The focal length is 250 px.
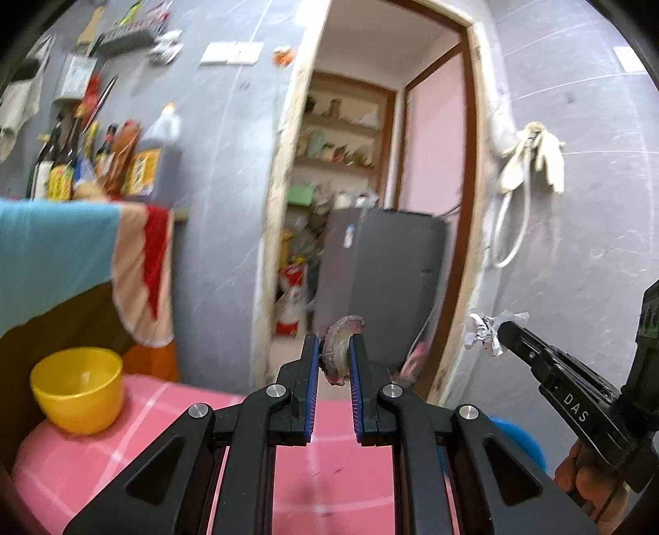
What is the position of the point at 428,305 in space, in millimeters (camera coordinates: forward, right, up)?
(1236, 507, -147)

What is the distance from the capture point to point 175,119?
1.291 feet

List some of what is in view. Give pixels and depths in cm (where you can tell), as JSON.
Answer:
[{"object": "crumpled wrapper", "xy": [484, 333], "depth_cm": 15.8}, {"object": "yellow bowl", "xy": [78, 389]}, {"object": "grey fridge", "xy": [379, 283], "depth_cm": 113.3}, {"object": "pink checked table", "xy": [329, 460], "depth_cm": 23.0}, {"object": "blue bin", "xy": [521, 444]}]

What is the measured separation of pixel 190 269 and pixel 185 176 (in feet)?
0.809

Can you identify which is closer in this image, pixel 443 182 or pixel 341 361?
pixel 341 361

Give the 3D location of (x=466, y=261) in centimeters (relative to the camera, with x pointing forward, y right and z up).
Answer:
(84.0, 50.1, 5.8)

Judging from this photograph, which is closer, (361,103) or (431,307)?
(431,307)

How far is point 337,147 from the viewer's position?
1857 millimetres

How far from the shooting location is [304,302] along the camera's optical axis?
5.384ft

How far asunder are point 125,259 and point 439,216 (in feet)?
4.477

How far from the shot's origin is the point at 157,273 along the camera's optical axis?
0.415 m

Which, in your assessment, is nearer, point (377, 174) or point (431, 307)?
point (431, 307)

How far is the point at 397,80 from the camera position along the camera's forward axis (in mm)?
1699

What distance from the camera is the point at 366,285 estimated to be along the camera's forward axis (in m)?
1.117

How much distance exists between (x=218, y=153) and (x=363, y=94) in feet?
6.007

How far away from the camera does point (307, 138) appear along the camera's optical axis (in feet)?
5.801

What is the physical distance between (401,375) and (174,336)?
3.515 feet

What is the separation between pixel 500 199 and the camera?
0.746 m
